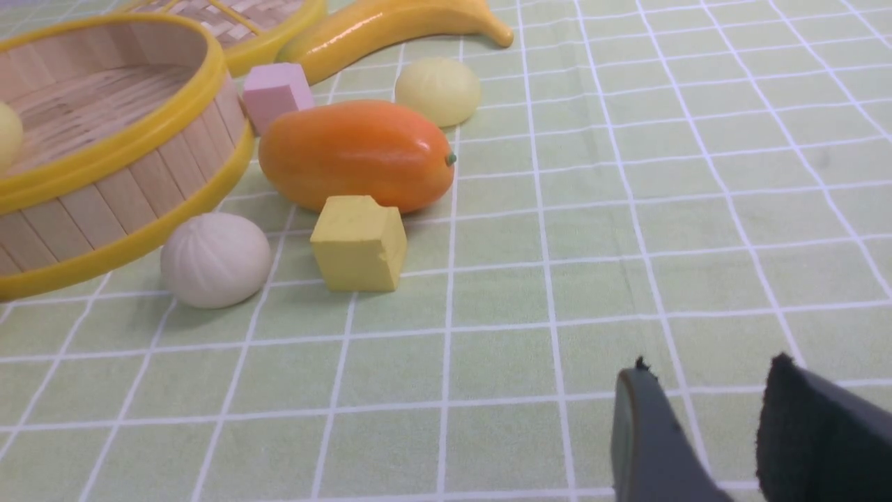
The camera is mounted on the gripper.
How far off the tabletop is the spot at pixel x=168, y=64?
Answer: About 0.032 metres.
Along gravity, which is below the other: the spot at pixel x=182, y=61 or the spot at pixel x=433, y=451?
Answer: The spot at pixel x=433, y=451.
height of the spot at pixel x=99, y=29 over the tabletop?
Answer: About 0.063 metres.
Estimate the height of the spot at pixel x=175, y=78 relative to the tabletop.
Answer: About 0.027 metres.
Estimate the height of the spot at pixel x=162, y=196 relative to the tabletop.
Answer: About 0.028 metres.
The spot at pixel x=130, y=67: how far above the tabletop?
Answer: About 0.030 metres.
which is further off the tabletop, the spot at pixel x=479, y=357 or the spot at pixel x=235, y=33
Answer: The spot at pixel x=235, y=33.
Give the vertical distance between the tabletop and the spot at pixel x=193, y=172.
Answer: About 0.029 metres.
